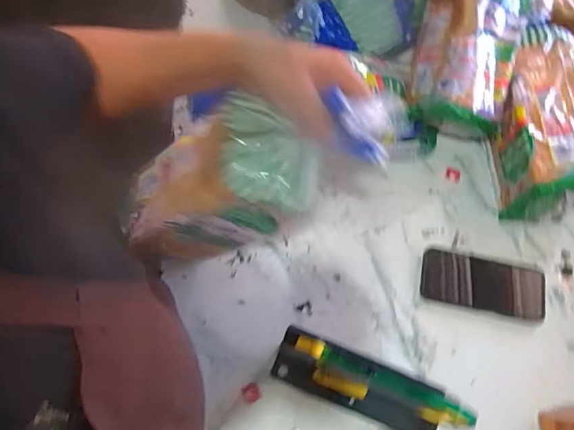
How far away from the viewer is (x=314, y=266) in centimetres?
65.5

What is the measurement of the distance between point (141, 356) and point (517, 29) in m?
0.66

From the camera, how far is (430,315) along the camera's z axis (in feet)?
2.12

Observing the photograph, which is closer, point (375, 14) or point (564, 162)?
point (564, 162)

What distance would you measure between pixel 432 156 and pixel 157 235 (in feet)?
1.44

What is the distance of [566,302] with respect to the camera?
0.65 meters

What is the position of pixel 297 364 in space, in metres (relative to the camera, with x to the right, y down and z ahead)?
(0.013, 0.193, 0.604)

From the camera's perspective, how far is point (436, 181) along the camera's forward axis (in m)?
0.72

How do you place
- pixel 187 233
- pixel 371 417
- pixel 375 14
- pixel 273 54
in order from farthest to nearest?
pixel 375 14 → pixel 371 417 → pixel 187 233 → pixel 273 54

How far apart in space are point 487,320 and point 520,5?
0.45m

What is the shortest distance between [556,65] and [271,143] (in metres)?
0.49

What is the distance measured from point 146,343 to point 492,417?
48.9 cm

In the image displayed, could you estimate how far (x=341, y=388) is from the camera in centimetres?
55.3

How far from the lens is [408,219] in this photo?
0.68m

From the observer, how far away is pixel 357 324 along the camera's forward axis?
2.053 ft

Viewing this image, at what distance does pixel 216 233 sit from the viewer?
0.52 m

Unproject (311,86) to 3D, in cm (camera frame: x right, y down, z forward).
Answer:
(2.1, -10.9, 39.8)

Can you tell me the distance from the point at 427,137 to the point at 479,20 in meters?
0.18

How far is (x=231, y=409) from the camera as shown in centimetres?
58.2

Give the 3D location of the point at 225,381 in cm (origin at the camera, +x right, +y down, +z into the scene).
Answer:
(-7.9, 21.2, 59.4)

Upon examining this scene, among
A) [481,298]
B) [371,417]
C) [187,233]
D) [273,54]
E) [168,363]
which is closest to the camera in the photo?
[168,363]

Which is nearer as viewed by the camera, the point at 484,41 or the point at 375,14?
the point at 484,41

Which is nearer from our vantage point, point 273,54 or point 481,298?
point 273,54
